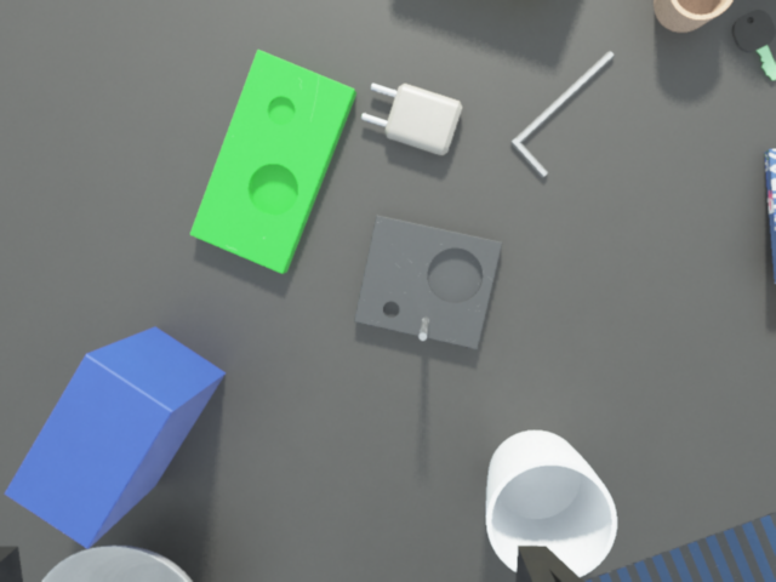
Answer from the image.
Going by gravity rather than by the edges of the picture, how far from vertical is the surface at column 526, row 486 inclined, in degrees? 90
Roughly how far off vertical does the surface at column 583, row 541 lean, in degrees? 4
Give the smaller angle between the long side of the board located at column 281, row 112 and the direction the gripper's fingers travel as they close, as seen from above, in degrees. 68
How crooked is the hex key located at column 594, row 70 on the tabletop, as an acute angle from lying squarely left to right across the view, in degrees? 43
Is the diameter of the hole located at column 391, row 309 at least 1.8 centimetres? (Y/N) N.
